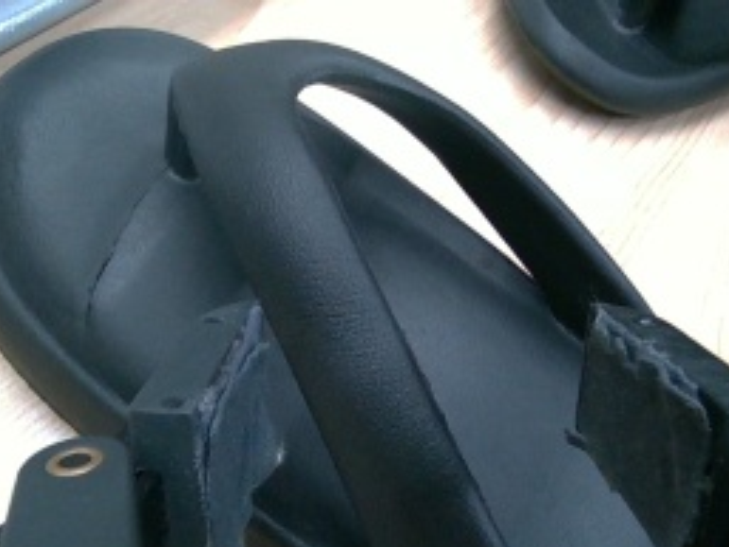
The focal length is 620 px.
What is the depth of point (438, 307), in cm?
17.1
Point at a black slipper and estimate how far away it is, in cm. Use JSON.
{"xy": [157, 196], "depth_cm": 16.9}
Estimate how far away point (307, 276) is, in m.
0.121
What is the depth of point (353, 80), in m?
0.147
